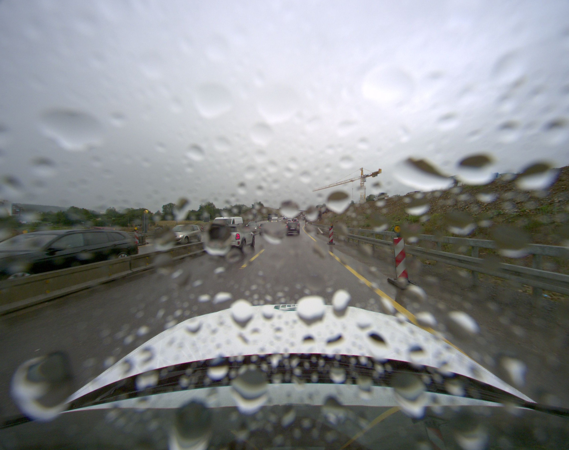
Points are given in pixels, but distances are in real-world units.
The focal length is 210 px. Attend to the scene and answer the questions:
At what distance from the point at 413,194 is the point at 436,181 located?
24.9 m

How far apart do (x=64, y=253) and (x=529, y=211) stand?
57.0ft

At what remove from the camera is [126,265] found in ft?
21.7

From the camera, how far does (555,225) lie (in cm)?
836

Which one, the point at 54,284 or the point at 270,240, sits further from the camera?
the point at 270,240

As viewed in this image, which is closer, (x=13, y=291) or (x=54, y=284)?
(x=13, y=291)

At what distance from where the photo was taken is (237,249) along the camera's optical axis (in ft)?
35.3

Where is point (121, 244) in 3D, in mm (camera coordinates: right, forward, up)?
(-4922, 6288, -616)

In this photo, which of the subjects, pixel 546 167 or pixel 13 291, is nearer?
pixel 13 291

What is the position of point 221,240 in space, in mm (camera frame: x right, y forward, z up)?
(-3363, 10692, -819)

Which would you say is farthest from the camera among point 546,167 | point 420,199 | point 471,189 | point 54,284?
point 420,199

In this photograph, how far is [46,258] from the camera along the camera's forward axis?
4.37 meters

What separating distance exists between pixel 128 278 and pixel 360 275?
6.82m

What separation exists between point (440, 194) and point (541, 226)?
41.3 ft

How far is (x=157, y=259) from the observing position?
28.6 ft

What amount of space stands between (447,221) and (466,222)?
1311mm

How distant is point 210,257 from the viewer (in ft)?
34.1

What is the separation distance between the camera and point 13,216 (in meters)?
9.42

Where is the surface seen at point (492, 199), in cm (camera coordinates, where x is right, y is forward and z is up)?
(1267, 1322, 147)

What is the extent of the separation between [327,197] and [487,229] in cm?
882

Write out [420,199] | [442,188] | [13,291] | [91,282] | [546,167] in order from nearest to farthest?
[13,291]
[91,282]
[546,167]
[420,199]
[442,188]

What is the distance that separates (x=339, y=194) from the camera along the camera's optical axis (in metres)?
15.2

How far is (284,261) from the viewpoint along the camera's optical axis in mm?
8757
